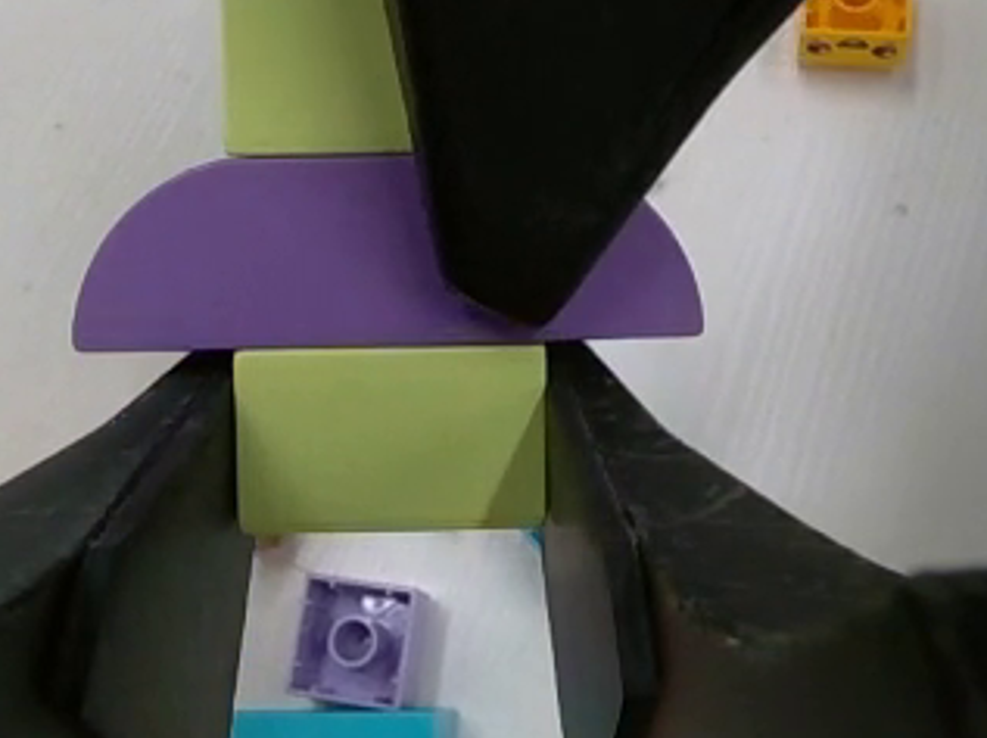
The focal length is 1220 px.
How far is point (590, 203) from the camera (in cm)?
11.1
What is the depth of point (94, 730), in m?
0.077
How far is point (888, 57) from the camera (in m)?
0.370
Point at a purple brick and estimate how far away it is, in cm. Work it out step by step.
Pixel: (365, 630)
Endpoints: (356, 705), (375, 582)
Apparent size = √((375 - 356)² + (705 - 582)²) = 124 px
True size ≈ 3.1 cm
Distance = focal length × true size / apparent size = 1220 × 3.1 / 124 = 30.5 cm
